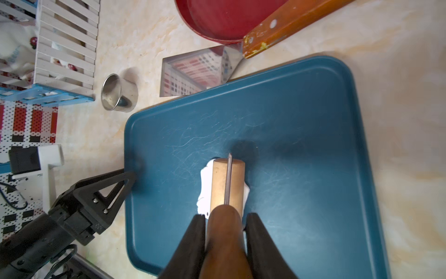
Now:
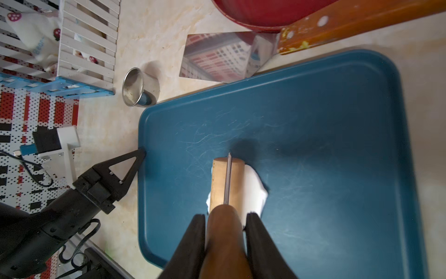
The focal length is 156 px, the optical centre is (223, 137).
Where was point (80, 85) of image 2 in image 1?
[58, 92]
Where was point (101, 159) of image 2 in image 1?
[82, 169]
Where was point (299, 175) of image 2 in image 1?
[276, 170]
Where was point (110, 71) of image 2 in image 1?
[90, 77]
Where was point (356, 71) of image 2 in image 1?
[319, 75]
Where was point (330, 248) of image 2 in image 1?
[306, 234]
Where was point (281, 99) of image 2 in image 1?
[257, 101]
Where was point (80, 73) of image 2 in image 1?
[59, 80]
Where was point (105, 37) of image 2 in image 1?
[84, 45]
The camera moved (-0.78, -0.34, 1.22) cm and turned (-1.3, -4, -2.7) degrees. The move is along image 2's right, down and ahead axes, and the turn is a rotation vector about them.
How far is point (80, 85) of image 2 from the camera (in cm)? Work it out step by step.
In image 1: (58, 92)
Lens distortion: small
Corrected for the turn = (58, 92) rotated by (1.3, 4, 2.7) degrees = (81, 84)
Shift in x = 81 - 80 = 1 px, too small to triangulate
Depth ≈ 35.8 cm
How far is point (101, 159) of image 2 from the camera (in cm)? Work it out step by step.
In image 1: (82, 169)
Lens distortion: small
Corrected for the turn = (82, 169) rotated by (1.3, 4, 2.7) degrees = (100, 158)
Shift in x = 100 - 101 = -1 px, too small to triangulate
Depth ≈ 39.7 cm
